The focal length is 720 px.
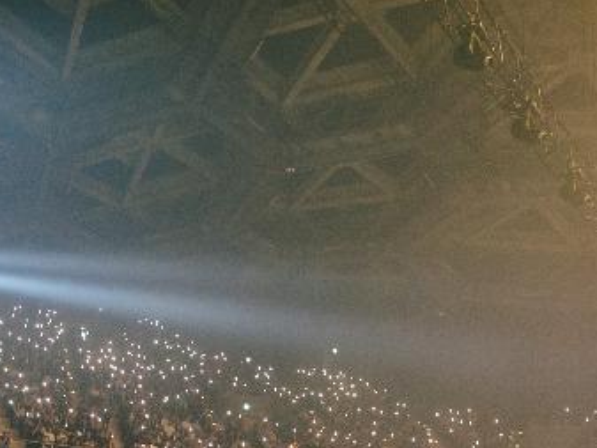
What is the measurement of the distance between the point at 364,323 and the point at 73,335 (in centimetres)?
1187

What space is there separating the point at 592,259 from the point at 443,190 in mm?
7376

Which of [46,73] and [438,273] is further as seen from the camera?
[438,273]

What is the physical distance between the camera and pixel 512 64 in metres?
14.3

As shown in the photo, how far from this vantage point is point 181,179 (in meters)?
20.7

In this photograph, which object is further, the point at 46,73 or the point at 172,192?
the point at 172,192

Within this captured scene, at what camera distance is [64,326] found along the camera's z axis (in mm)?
25587

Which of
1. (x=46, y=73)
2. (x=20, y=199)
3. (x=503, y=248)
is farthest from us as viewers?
(x=503, y=248)

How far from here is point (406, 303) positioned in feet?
96.1

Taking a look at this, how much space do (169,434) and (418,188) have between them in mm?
11315

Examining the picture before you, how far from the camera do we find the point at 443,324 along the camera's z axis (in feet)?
101

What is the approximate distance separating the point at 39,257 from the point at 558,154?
55.0 feet

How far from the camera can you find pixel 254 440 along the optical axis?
2505cm

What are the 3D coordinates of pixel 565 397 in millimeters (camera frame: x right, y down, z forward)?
(11546, 7780, 31730)

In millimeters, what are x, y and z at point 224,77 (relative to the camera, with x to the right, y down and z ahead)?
(-1620, -2926, 15539)

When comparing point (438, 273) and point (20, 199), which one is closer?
point (20, 199)

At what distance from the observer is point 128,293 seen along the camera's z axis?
89.7 ft

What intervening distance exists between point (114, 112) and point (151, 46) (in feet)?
5.91

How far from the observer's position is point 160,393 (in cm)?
2535

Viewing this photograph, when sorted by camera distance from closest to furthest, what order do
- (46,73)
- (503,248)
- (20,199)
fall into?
(46,73) < (20,199) < (503,248)

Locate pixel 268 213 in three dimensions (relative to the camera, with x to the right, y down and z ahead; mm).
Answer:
(-979, -166, 21669)

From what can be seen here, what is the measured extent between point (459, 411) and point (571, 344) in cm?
537

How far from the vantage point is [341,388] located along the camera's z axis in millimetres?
29379
